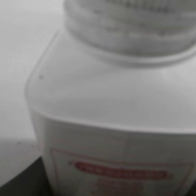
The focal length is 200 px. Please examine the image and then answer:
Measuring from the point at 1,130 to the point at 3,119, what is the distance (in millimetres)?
11

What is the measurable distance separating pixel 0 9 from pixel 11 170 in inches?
10.71

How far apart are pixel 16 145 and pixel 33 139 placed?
0.012 meters

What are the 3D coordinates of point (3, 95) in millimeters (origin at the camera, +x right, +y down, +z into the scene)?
(-80, -2, 176)

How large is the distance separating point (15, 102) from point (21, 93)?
0.013 meters

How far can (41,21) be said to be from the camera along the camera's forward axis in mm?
295

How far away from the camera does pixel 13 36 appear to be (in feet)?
0.835

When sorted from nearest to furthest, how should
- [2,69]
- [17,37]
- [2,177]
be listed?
[2,177], [2,69], [17,37]

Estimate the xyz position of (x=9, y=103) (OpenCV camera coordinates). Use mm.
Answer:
(-72, 5, 169)

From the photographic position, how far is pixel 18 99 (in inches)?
6.84

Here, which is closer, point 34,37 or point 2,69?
point 2,69

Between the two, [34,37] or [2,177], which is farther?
[34,37]

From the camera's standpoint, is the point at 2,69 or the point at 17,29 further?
the point at 17,29

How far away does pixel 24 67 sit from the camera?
20.9 cm

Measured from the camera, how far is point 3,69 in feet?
0.669

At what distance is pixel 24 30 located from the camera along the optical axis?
26.8 cm

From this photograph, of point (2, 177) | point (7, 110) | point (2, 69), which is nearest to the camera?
point (2, 177)

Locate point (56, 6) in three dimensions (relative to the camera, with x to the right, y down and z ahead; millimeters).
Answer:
(-70, -154, 340)

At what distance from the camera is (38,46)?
0.794ft

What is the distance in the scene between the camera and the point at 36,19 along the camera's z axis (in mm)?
297

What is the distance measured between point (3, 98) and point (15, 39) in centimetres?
10.6

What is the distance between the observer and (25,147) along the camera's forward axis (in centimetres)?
14.0
